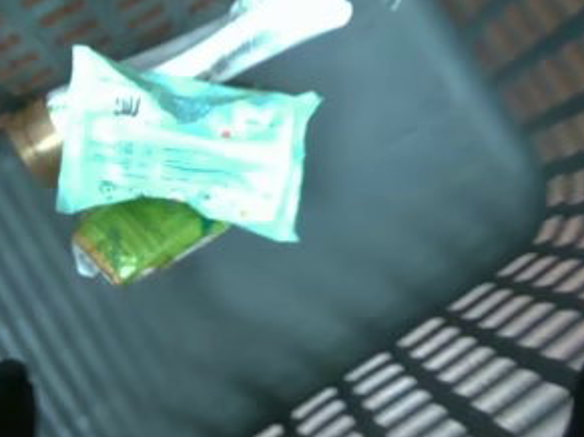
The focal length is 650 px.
What's the range from the camera to the spot at pixel 199,151?
Answer: Roughly 13.2 inches
Looking at this photo, what's the depth of the spot at pixel 520,277?
Answer: Roughly 14.6 inches
Which of the spot at pixel 165,183 and the spot at pixel 434,93 is the camera farther from?
Answer: The spot at pixel 434,93
In the actual world, the spot at pixel 165,183 is how far from the spot at pixel 434,93?
Answer: Roughly 7.4 inches
From the camera, how far is the spot at pixel 7,335?
Answer: Roughly 15.5 inches
Checking: how far is the spot at pixel 354,367 from my camera right now?
Answer: Roughly 15.8 inches
I'd like the distance from the camera to the spot at pixel 410,39.
Answer: Roughly 16.5 inches
Compute the norm of the vector from the spot at pixel 7,335 to the spot at pixel 410,39.
Answer: Roughly 12.2 inches
